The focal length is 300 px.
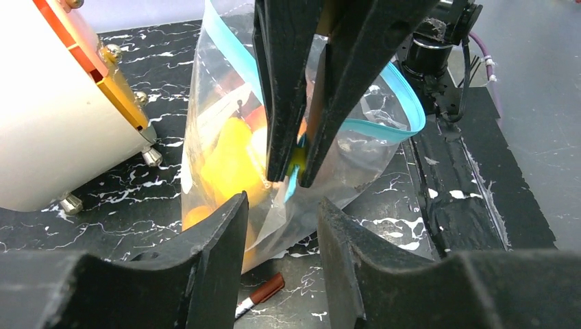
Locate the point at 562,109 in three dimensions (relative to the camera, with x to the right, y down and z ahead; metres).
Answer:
(0.392, -0.082, 0.413)

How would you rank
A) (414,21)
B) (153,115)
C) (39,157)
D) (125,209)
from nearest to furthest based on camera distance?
(414,21), (39,157), (125,209), (153,115)

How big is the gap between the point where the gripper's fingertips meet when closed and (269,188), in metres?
0.018

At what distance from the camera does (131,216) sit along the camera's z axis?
0.405 metres

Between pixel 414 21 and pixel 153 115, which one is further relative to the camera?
pixel 153 115

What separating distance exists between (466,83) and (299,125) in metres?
0.427

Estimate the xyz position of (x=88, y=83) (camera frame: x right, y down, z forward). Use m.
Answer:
(-0.191, -0.081, 0.286)

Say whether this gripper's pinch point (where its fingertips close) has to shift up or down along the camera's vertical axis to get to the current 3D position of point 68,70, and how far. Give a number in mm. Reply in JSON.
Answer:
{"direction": "up", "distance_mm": 109}

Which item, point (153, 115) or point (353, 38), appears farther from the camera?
point (153, 115)

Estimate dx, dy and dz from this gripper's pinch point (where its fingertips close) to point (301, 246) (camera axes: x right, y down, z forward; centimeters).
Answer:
(2.2, 7.6, 20.4)

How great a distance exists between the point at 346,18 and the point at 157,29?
67.5 cm

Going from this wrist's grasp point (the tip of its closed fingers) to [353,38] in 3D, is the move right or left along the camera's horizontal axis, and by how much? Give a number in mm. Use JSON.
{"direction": "right", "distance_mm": 25}

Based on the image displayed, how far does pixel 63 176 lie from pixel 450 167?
477 millimetres

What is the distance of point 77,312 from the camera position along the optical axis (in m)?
0.036

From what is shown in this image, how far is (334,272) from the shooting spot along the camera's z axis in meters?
0.099

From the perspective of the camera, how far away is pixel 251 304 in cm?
32.1

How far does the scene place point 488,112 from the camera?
0.424m

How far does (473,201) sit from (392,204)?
96 millimetres

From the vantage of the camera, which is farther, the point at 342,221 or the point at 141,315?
the point at 342,221

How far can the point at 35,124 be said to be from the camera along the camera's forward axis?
11.10 inches

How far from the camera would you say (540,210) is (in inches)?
13.42

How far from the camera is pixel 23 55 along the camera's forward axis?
0.846 feet

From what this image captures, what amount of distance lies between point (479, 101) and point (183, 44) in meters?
0.549

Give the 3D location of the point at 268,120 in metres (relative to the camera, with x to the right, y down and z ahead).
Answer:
(-0.007, -0.021, 0.131)

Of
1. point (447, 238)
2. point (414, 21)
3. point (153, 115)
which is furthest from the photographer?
point (153, 115)

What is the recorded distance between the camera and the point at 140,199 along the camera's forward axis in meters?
0.418

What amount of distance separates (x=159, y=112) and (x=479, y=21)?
59.6cm
